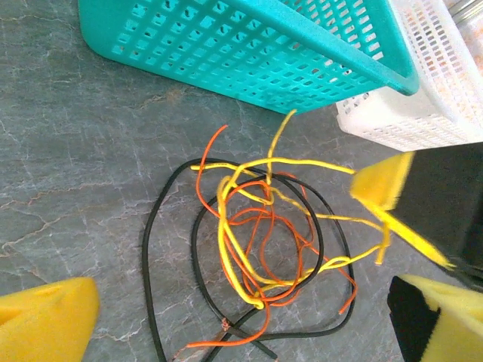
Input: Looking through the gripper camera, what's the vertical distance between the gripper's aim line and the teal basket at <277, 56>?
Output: Jog 62mm up.
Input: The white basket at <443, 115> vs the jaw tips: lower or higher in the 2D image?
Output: The white basket at <443, 115> is higher in the 2D image.
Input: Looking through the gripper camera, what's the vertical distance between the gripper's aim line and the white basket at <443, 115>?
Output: Jog 13mm up.
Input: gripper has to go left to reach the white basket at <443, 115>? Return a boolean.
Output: False
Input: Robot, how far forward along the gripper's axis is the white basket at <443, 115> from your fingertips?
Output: Approx. 187mm.
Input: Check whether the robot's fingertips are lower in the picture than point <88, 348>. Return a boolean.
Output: False.
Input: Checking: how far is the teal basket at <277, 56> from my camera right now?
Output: Looks like 189mm.
